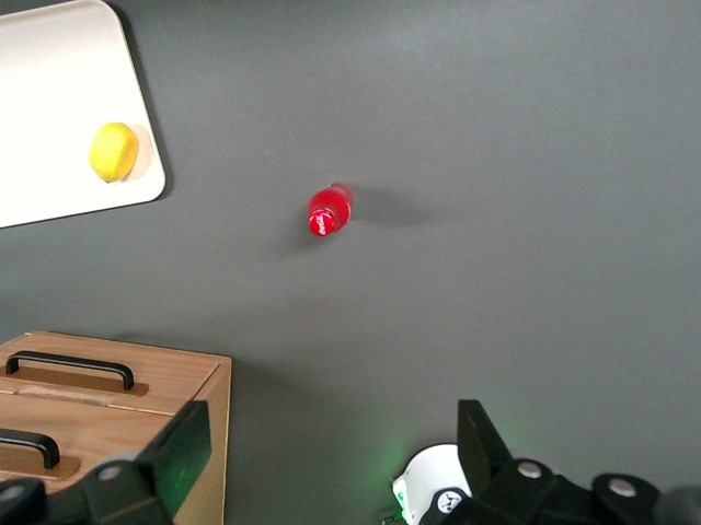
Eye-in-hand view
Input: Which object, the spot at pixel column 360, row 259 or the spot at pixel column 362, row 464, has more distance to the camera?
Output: My answer is the spot at pixel column 362, row 464.
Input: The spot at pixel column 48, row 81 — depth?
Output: 56.4 cm, roughly.
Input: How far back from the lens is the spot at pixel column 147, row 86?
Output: That's 56.7 cm.
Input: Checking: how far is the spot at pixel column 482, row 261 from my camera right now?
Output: Close to 62.9 cm.
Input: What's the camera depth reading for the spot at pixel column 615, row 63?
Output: Approximately 54.9 cm.
